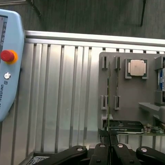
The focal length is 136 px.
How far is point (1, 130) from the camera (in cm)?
37.3
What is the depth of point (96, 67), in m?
0.39
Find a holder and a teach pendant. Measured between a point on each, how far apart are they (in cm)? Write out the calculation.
Holder: at (136, 114), depth ≈ 38.2 cm
Teach pendant: at (2, 65), depth ≈ 35.0 cm
Difference across the image ≈ 38.1 cm
Depth difference = 38.2 − 35.0 = 3.2 cm
Distance = √(difference across the image² + depth difference²) = √(38.1² + 3.2²) = 38.2 cm
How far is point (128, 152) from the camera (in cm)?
9.6
